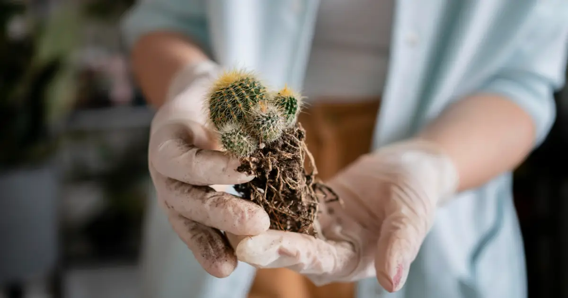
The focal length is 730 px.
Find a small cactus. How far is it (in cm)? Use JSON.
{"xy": [250, 112], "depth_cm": 37.8}
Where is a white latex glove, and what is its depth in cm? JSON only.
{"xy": [367, 220], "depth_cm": 46.2}
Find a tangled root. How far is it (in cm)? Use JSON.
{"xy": [286, 182], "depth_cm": 40.1}
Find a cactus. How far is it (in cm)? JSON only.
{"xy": [267, 148], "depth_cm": 39.6}
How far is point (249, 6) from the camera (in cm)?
54.8
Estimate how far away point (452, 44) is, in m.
0.532
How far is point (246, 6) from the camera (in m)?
0.544
